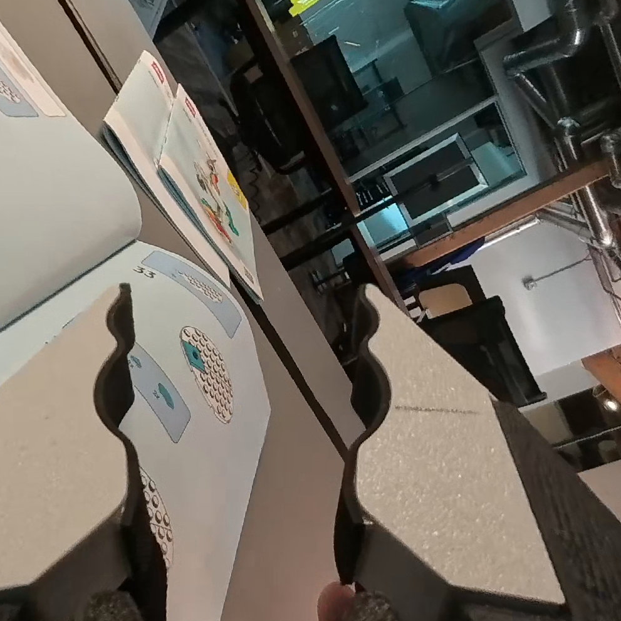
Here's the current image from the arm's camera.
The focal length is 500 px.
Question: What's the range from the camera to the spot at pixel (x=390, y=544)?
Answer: 68 mm

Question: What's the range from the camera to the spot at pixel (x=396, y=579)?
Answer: 69 mm

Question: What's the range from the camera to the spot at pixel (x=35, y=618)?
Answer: 57 mm

